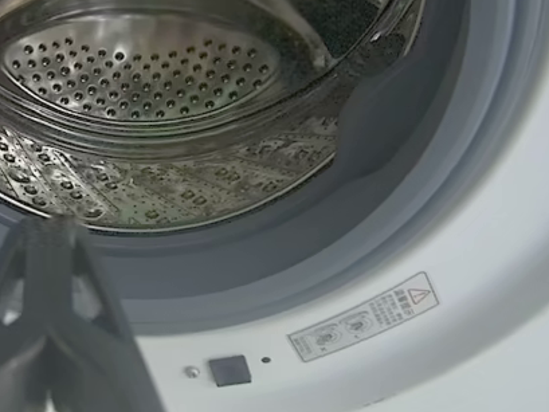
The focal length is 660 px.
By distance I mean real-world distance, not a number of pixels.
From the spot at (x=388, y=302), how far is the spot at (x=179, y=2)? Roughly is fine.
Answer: 411 mm
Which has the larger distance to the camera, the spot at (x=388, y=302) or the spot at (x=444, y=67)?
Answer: The spot at (x=388, y=302)
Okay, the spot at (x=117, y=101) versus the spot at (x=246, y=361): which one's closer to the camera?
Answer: The spot at (x=246, y=361)
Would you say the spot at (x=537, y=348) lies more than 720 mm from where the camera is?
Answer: No
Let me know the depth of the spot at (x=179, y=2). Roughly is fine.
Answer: 683 mm
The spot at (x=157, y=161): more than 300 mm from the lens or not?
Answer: Yes
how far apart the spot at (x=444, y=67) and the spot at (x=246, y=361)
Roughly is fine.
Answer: 202 mm
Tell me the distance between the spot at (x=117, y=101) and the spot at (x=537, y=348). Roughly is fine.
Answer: 486 mm
